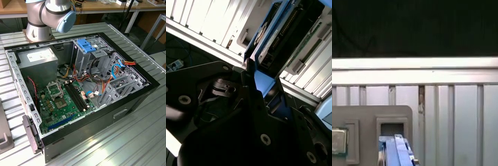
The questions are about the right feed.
What's the 3D distance the square processor chip @ (333,140) to pixel (490,3), in feet? Answer: 3.5 ft
For this image, determine the depth of the square processor chip @ (333,140). Measure in feet. Answer: 1.2 ft
How far away does pixel (454,51) sit from the point where this was shot, in feet? Answer: 4.1 ft
Could you estimate how far pixel (400,27) is from the camera, in feet? Answer: 4.0 ft
Does the camera see pixel (350,77) at a greater distance than pixel (403,55)? True or false? Answer: false
So how far away from us is pixel (490,3) in this picture, in feet? Answer: 4.2 ft
Depth to pixel (342,10), please. Measure in feet. Answer: 4.0 ft
